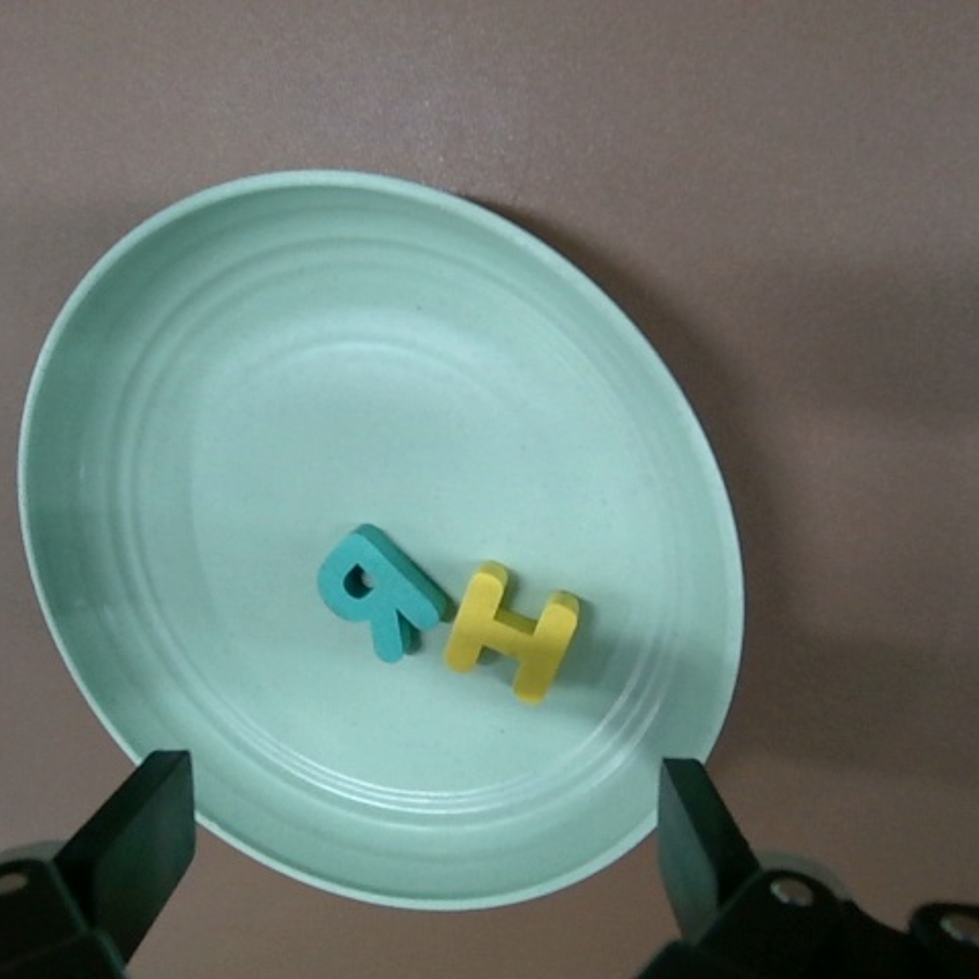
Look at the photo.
How far past the fingertips, in the pointing direction, is the mint green plate located at (304, 357)? Answer in a sentence.
The remaining forward travel before the fingers are even with the mint green plate located at (304, 357) is 5.4 centimeters.
Move the jaws to point at the mint green plate located at (304, 357): how far each way? Answer in a sentence.
Getting the TCP in line with the mint green plate located at (304, 357) takes 3.6 centimeters to the left and 9.5 centimeters up.
